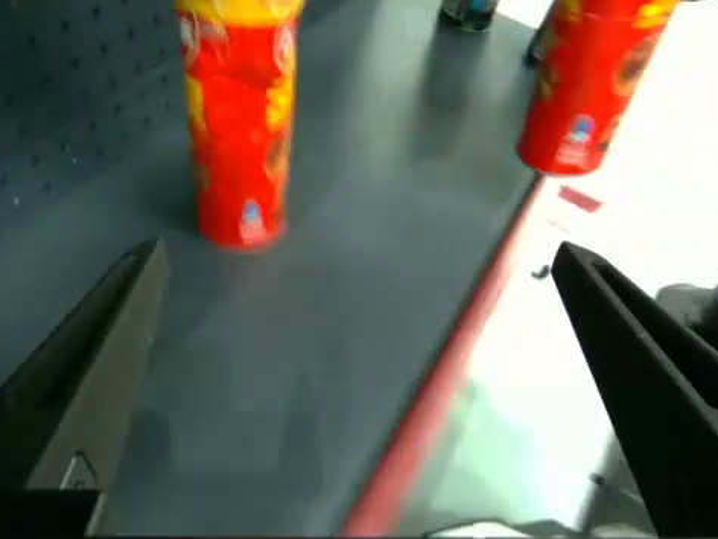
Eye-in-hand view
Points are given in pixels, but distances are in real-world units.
A straight line from the spot at column 475, row 338 to the spot at column 336, row 19 would be 426 millimeters long.
Relative to the camera, the spot at column 475, row 338 sits at a depth of 348 millimeters.
Of the spot at column 336, row 19 and the spot at column 81, row 265, the one farther from the camera is the spot at column 336, row 19.
The camera is separated from the spot at column 210, row 401 by 286 millimeters.
From where the picture was taken, the spot at column 378, row 462 is about 281 millimeters away.
In the comparison between the spot at column 70, row 459 and the spot at column 455, row 78, the closer to the camera is the spot at column 70, row 459.
